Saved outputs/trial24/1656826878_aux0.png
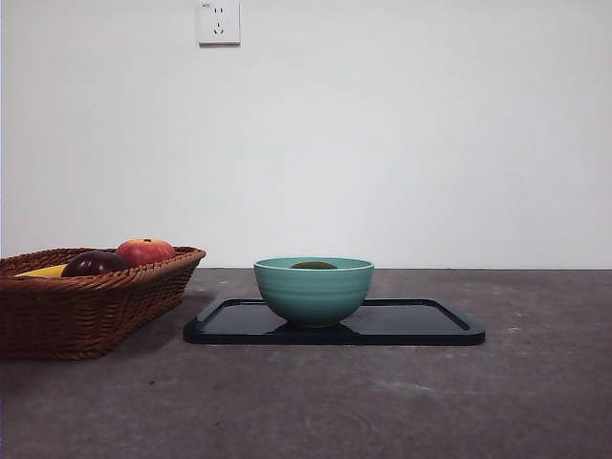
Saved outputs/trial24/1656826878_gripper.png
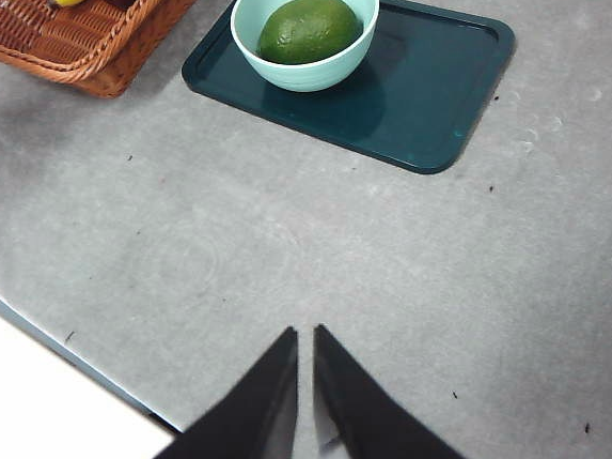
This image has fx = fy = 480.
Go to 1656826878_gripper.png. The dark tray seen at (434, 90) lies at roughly 40.0 centimeters from the camera.
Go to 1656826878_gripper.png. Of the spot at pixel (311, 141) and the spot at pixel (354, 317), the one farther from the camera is the spot at pixel (311, 141).
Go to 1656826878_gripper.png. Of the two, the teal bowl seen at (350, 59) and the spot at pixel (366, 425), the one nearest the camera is the spot at pixel (366, 425).
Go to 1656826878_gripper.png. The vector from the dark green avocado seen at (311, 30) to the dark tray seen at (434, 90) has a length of 11.2 centimeters.
